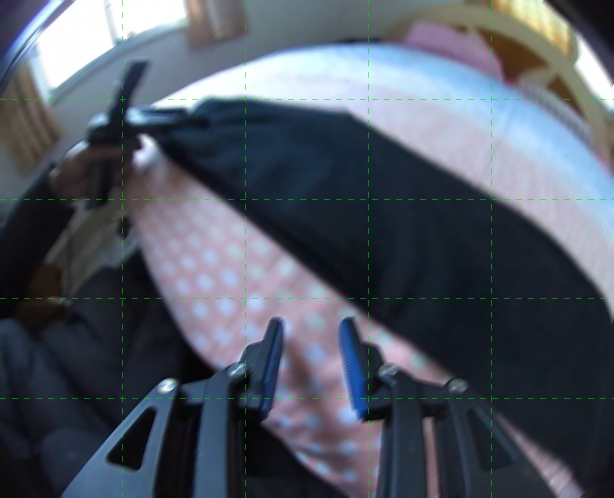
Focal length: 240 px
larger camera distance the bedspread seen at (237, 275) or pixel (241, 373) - the bedspread seen at (237, 275)
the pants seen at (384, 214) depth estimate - 6 inches
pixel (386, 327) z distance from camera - 5 inches
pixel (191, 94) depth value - 17 inches
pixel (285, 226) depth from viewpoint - 7 inches
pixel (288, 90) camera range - 14 inches
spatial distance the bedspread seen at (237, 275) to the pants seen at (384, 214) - 4 inches
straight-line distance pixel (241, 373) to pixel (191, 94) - 26 inches
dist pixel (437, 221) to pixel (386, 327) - 3 inches
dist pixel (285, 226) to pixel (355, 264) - 2 inches
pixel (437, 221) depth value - 6 inches
